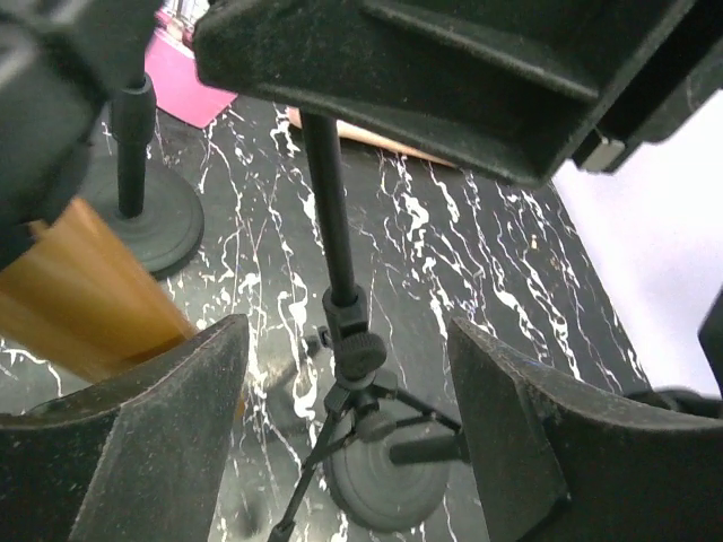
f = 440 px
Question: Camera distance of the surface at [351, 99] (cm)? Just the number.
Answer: 9.6

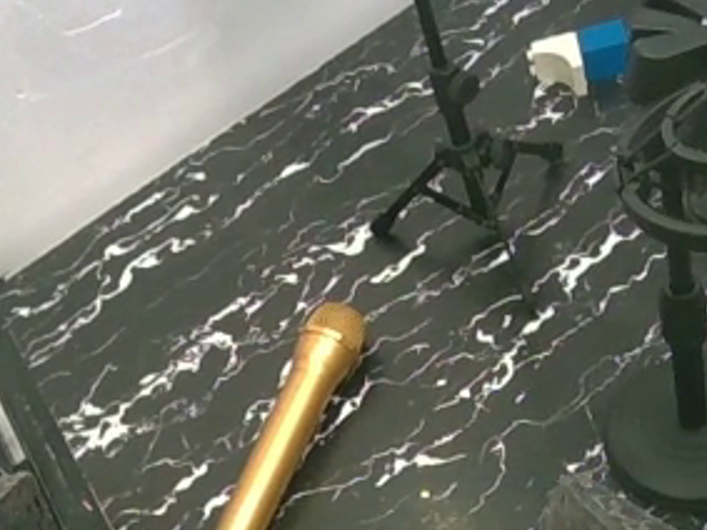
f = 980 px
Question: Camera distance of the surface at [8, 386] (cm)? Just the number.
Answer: 84.4

